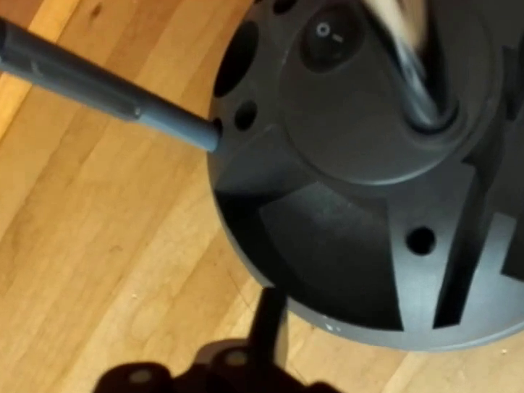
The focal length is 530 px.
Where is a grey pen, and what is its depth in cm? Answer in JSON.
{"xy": [73, 70], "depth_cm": 14.4}
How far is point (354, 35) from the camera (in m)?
0.16
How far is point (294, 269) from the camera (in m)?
0.20
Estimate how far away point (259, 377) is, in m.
0.11
